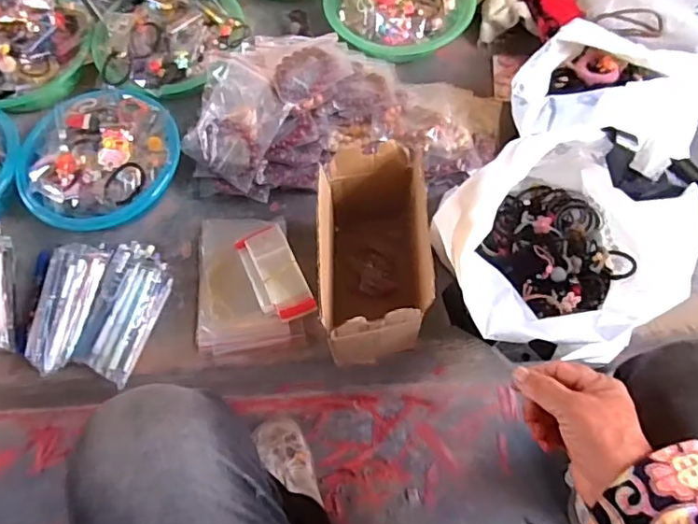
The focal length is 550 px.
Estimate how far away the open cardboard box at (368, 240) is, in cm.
66.9
